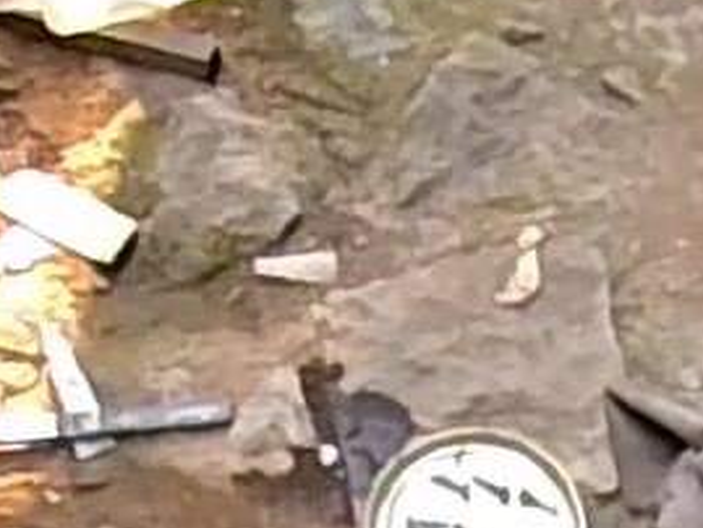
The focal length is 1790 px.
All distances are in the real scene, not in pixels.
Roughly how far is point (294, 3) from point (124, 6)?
100 mm

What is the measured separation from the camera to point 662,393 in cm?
88.4

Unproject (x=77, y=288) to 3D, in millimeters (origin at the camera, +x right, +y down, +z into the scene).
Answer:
(-149, 13, 969)

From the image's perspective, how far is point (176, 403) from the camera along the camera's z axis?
92.8 centimetres

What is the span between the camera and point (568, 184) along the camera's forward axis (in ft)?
3.233

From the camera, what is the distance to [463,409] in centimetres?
90.5

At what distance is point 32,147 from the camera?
102.7 cm

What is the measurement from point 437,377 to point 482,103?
6.93 inches

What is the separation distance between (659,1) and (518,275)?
8.56 inches

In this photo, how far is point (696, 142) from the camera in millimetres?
1006

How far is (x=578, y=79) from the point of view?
102.7 cm

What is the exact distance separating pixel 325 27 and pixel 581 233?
20.0cm

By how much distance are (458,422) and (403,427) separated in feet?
0.093

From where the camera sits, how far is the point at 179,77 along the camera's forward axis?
3.402ft

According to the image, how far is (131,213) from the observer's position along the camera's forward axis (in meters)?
0.983

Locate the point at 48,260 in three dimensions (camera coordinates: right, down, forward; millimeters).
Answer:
(-167, -2, 983)

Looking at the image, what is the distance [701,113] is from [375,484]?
0.981ft

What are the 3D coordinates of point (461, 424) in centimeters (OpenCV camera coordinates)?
(5.5, 8.1, 90.2)
